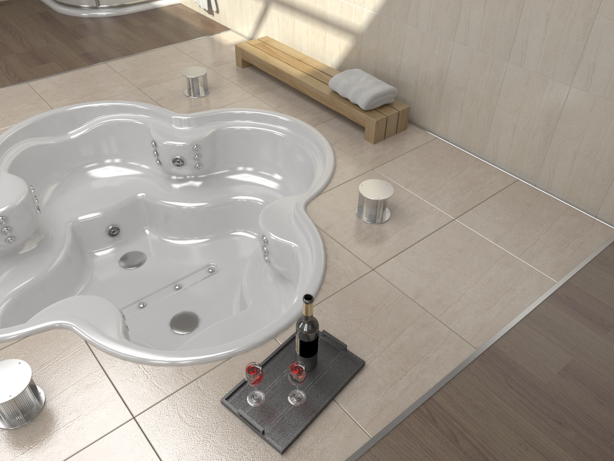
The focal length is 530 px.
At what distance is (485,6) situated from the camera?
2.35 metres

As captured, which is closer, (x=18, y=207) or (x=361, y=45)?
(x=18, y=207)

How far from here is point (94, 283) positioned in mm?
2863

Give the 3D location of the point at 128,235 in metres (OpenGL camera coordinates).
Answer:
(-1.05, -0.03, -3.11)

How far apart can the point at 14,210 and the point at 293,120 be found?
57.1 inches

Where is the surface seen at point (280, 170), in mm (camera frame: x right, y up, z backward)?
(-156, 352, -3105)

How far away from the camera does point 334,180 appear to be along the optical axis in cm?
253

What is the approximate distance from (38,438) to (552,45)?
2335 mm

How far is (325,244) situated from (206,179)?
1213 millimetres

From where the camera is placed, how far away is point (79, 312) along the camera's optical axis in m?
1.94

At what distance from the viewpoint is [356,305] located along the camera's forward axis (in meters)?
1.92

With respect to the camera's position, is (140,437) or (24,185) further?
(24,185)

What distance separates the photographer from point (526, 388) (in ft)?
5.49

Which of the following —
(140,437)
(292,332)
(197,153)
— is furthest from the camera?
(197,153)

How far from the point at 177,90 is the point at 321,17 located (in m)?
0.97

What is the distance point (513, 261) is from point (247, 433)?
1242 millimetres

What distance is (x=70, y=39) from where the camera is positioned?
3.82 meters

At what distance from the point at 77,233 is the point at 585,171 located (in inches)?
101

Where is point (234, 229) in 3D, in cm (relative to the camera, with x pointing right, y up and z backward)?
(-44, 1, -318)

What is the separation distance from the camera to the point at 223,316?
2.70 metres

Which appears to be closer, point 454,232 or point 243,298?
point 454,232

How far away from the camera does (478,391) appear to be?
5.45ft

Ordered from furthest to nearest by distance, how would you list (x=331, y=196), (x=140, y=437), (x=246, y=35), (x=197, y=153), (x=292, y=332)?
(x=246, y=35), (x=197, y=153), (x=331, y=196), (x=292, y=332), (x=140, y=437)
